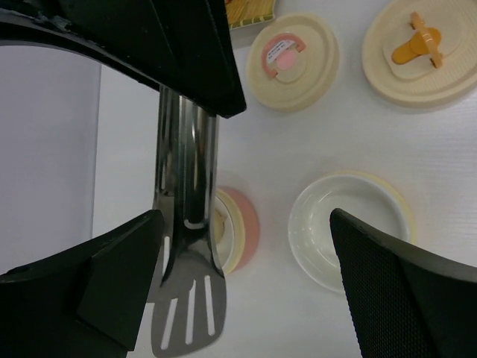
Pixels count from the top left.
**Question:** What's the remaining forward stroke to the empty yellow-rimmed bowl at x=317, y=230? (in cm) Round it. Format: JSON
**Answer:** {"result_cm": 8}

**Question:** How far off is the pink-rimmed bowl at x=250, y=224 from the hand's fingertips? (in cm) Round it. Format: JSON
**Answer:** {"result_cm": 21}

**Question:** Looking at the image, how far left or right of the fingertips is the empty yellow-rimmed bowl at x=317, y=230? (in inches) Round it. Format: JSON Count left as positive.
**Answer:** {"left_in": -3}

